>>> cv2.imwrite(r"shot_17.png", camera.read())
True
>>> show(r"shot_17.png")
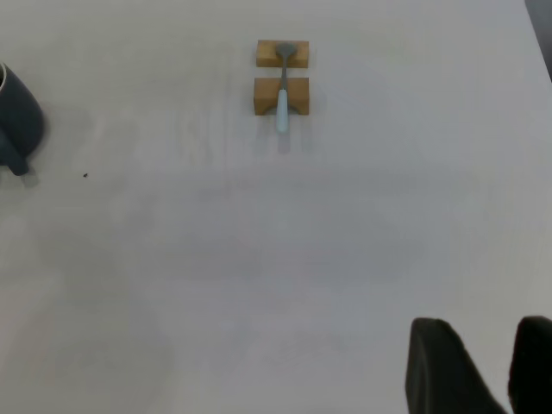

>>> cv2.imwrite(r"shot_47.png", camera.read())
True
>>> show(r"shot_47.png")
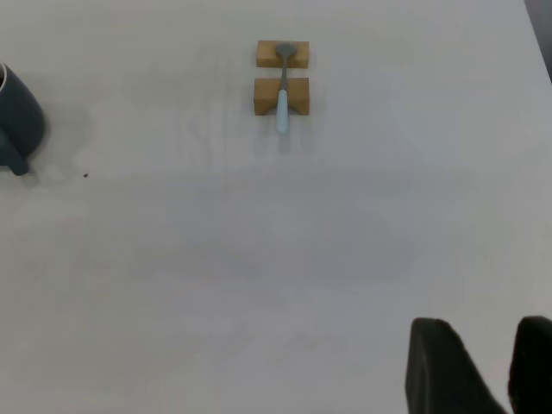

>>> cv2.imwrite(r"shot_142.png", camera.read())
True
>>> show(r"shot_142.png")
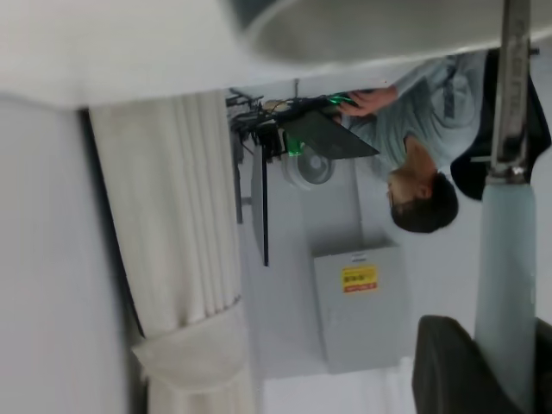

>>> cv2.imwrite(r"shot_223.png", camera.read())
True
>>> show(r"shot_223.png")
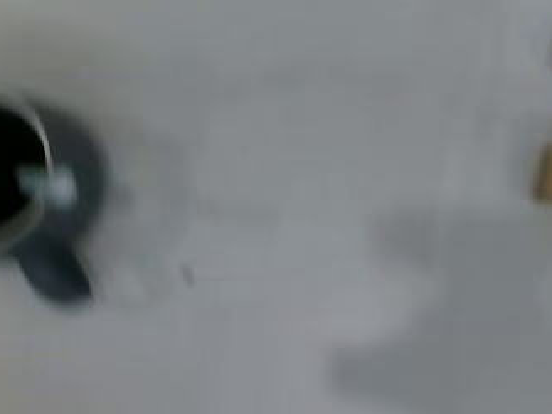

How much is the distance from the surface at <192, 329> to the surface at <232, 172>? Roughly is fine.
I'd say 0.09 m.

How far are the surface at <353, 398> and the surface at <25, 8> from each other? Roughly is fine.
Just about 0.29 m.

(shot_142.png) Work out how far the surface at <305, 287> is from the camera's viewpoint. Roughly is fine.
I'd say 3.54 m.

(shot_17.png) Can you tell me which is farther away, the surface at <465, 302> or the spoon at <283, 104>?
It's the spoon at <283, 104>.

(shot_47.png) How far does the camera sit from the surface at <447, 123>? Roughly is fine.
That's 0.58 m.

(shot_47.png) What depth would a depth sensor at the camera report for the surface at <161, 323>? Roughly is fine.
Estimated at 0.47 m.

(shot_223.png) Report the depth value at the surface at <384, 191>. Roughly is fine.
About 0.57 m from the camera.

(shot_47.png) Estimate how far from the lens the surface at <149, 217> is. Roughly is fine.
Looks like 0.53 m.

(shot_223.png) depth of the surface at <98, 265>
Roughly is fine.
The camera is 0.57 m from the surface at <98, 265>.

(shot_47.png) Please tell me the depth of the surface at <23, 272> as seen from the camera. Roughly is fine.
It's about 0.50 m away.

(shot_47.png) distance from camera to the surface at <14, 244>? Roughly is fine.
Roughly 0.51 m from the viewpoint.

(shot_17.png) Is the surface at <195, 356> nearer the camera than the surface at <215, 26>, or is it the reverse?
The surface at <195, 356>, I think.

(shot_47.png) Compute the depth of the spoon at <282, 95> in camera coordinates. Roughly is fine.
0.56 m, roughly.

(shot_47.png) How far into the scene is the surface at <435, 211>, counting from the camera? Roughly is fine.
The surface at <435, 211> sits about 0.52 m away.

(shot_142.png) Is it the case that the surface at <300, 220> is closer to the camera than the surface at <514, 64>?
no

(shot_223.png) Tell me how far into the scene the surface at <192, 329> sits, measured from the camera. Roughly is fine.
Approximately 0.57 m.

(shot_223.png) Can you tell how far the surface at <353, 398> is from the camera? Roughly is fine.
Around 0.56 m.

